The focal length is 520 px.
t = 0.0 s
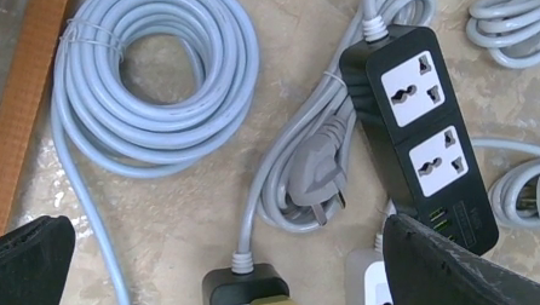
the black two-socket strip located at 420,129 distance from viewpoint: 306 mm
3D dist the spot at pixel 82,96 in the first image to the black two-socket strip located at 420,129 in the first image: 190 mm
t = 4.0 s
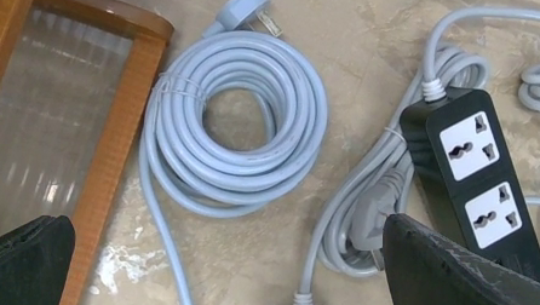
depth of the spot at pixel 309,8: 372 mm
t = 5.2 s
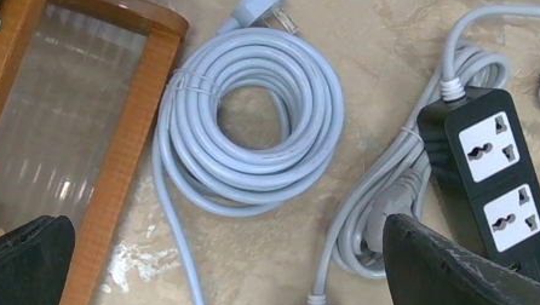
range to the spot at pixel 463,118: 310 mm
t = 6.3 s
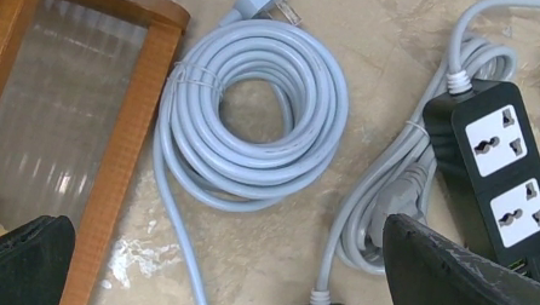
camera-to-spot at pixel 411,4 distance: 369 mm
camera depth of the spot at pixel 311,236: 351 mm
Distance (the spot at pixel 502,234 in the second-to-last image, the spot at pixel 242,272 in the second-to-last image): 167 mm
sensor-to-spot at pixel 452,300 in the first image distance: 102 mm
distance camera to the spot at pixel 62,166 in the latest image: 325 mm
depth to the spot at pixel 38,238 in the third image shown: 123 mm
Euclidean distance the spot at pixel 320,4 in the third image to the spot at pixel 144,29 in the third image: 124 mm
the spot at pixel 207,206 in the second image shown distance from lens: 328 mm
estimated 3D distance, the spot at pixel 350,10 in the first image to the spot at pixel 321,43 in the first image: 31 mm
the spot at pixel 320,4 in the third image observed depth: 366 mm
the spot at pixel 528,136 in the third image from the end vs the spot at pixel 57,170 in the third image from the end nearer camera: the spot at pixel 57,170 in the third image from the end
